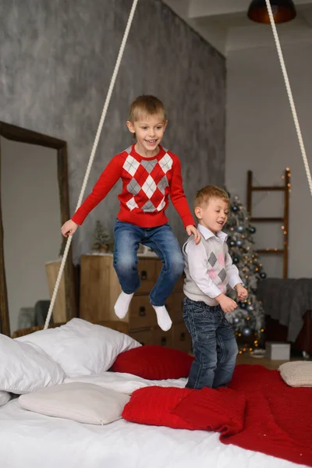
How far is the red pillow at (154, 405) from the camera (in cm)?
257.2
